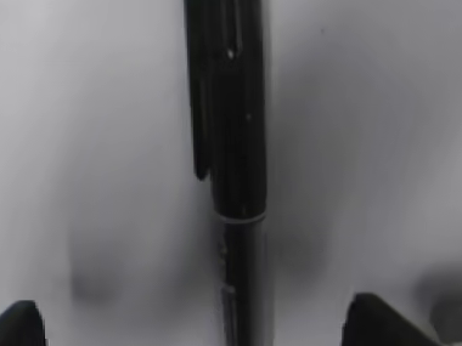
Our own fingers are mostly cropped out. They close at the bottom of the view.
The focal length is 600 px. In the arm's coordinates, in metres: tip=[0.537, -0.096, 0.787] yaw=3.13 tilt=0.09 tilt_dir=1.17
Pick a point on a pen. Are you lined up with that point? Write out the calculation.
Pen: at (237, 230)
Spot straight below the gripper: (198, 294)
Gap right in the image ≈ 0.008 m
Gap up in the image ≈ 0.022 m
Image right, in the arm's axes = (cos(yaw), sin(yaw)) = (cos(3.13), sin(3.13)) = (-1.000, 0.012)
Image up, in the arm's axes = (-sin(yaw), cos(yaw)) = (-0.012, -1.000)
Move = gap right × image right + gap up × image up = 0.008 × (-1.000, 0.012) + 0.022 × (-0.012, -1.000) = (-0.008, -0.022) m
New position = tip + move = (0.537, -0.096) + (-0.008, -0.022) = (0.529, -0.118) m
Distance to move = √((-0.008)² + (-0.022)²) = 0.023 m
Lined up (within 0.02 m)? 0.023 ≥ 0.02, so no
